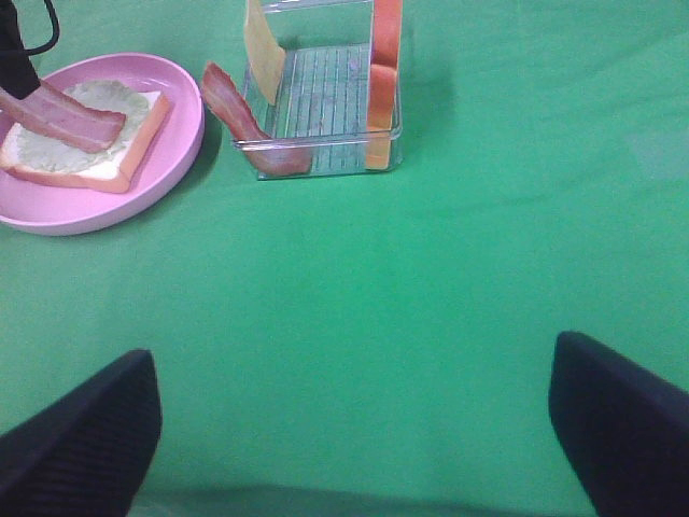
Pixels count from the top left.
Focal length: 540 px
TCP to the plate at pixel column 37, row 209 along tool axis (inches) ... 13
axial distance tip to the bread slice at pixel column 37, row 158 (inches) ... 13
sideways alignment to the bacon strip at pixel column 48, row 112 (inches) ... 9 left
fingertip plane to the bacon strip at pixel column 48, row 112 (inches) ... 13
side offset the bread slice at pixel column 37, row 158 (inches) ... 10 left
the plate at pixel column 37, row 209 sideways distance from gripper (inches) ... 10 left
